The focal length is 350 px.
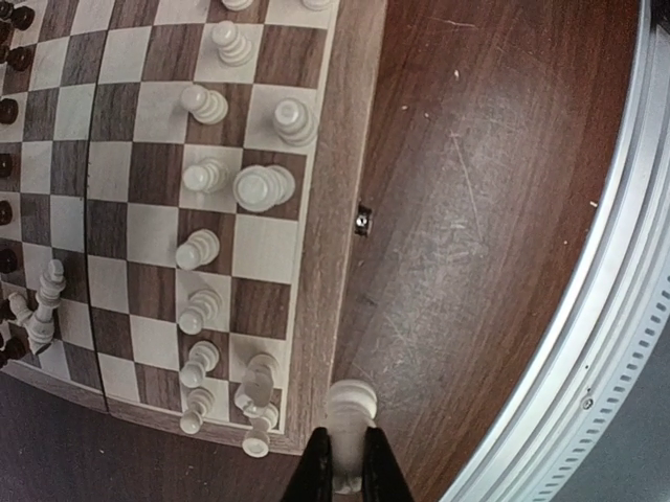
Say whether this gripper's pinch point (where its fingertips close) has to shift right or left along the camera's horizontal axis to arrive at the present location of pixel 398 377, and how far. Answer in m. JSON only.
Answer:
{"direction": "right", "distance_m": 0.032}

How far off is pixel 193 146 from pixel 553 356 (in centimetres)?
25.5

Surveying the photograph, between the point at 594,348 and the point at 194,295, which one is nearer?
the point at 194,295

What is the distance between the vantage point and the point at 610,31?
15.6cm

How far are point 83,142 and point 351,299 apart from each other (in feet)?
0.567

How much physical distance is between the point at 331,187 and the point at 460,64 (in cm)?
10.2

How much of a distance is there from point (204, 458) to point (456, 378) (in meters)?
0.194

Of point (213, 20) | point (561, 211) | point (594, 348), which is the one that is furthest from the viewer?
point (594, 348)

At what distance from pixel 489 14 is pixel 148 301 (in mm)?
249

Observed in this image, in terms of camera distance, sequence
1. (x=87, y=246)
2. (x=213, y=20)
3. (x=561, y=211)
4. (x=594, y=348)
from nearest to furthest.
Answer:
(x=213, y=20) < (x=87, y=246) < (x=561, y=211) < (x=594, y=348)

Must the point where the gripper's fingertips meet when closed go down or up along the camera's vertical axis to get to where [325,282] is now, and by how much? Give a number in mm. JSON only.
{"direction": "up", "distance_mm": 43}

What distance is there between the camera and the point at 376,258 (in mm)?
191

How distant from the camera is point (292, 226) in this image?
0.161 meters

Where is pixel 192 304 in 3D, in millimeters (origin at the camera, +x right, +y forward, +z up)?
(-73, 157, -21)

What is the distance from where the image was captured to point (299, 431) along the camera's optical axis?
7.46 inches

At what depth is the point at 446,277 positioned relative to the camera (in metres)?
0.194

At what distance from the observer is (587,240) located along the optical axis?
192 millimetres

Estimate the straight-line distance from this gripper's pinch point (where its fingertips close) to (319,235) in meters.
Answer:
0.095

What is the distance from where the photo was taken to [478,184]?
0.597 feet

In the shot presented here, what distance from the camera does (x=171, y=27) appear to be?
0.133 meters

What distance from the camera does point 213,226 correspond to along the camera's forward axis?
6.26 inches

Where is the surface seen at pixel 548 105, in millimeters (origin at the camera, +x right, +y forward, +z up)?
(120, 171, 92)

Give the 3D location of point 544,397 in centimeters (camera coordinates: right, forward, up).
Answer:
(14.8, 21.9, -10.1)

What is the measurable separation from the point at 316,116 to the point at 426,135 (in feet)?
0.202

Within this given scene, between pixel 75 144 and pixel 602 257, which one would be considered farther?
pixel 602 257

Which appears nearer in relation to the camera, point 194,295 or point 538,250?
point 194,295

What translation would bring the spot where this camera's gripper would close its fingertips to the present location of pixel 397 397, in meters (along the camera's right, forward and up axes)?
(0.033, 0.120, -0.035)
